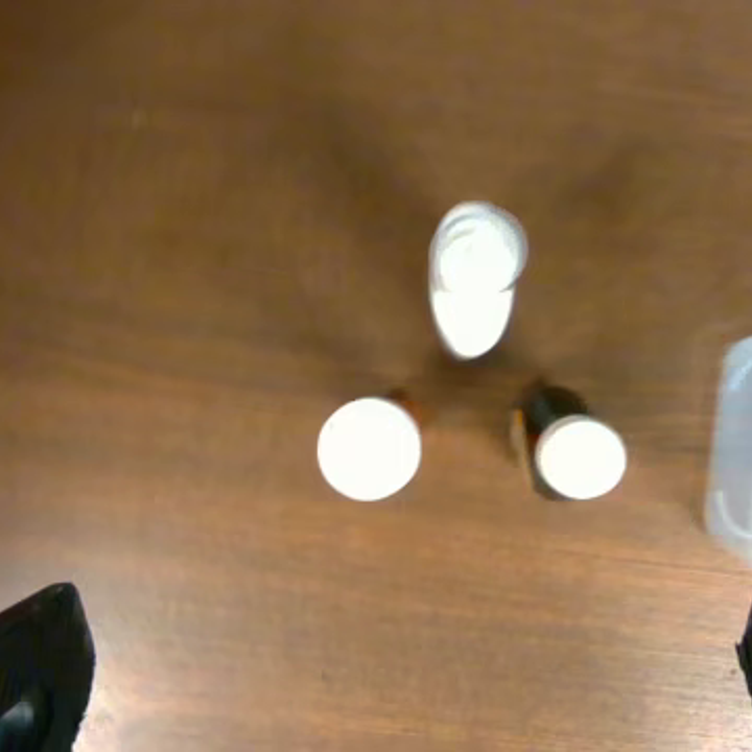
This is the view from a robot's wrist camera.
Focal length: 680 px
Left or right: where is the white cap seen at (368,435) relative to the jaws?

For the white cap seen at (368,435), it's left.

How far is the white cap seen at (368,435) in front of your fingers, counting only the gripper's forward direction? [centimetres]

Around 13.1 cm to go.

